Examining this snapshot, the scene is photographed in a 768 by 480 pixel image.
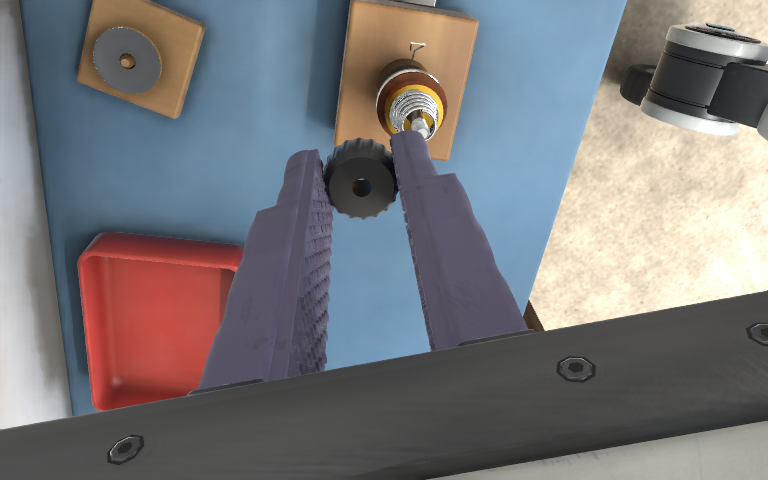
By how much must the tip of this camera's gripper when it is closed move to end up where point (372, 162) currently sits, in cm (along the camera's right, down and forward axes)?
(0.5, -0.1, -1.6)

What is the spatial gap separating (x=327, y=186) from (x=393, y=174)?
23 mm

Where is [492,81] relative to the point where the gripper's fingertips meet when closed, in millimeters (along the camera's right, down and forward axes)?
(66, -60, 100)

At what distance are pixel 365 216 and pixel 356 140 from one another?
0.026m

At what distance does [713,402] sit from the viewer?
64 mm

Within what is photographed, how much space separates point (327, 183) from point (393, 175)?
23mm

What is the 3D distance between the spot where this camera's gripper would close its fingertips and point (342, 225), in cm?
13.7

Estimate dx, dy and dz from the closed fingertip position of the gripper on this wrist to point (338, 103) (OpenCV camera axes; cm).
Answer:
(-1.4, -4.4, 8.1)

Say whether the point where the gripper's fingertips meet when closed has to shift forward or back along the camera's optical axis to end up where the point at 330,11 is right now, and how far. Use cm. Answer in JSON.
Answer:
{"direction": "forward", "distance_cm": 7.8}

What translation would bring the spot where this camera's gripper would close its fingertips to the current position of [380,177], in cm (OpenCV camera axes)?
(0.7, 0.3, -1.3)

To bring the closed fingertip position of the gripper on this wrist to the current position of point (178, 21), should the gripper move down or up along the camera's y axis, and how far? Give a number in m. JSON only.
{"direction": "up", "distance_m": 0.080}

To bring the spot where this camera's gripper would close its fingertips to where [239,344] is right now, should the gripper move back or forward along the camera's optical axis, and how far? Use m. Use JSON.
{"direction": "back", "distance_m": 0.099}

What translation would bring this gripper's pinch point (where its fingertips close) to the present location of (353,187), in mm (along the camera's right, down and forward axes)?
(-2, 6, -7)

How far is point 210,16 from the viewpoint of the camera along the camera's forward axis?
0.282 metres

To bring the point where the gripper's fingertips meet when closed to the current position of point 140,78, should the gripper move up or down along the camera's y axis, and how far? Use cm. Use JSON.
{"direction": "up", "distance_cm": 5.1}

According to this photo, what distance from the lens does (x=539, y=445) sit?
0.207 ft

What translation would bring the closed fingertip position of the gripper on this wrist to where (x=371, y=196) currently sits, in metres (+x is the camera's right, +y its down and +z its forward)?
(0.004, 0.010, -0.010)

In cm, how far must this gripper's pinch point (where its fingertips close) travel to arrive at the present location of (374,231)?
13.9

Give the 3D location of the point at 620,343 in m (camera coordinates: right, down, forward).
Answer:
(0.031, 0.013, 0.075)

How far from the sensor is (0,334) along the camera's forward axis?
298 mm
